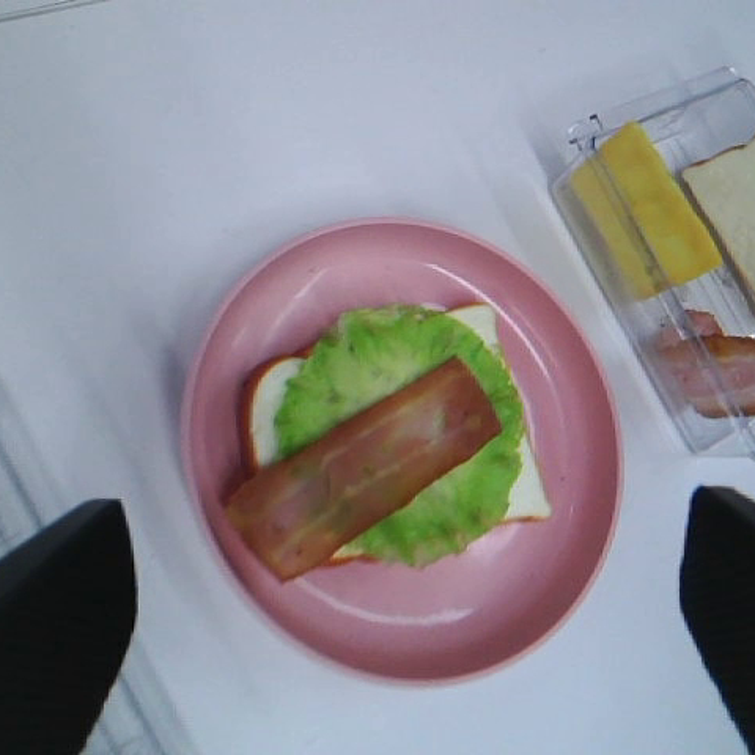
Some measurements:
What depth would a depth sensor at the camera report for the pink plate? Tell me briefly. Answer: I'd say 33.6 cm.
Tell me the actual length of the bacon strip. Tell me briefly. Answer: It's 12.3 cm long.
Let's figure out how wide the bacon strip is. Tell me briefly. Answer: Around 4.4 cm, I'd say.
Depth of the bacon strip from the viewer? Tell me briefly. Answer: 32.9 cm from the camera.
